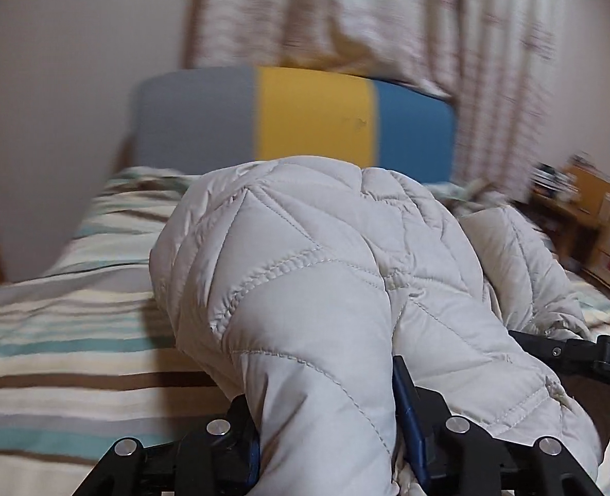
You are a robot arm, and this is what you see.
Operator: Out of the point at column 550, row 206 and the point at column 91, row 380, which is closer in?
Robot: The closer one is the point at column 91, row 380.
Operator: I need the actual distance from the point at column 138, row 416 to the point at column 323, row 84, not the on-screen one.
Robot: I get 97.7 centimetres.
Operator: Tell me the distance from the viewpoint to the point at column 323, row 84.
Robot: Roughly 91.4 centimetres.
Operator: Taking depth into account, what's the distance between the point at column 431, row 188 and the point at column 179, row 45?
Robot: That's roughly 104.5 centimetres.
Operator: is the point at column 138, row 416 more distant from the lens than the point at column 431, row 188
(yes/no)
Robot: no
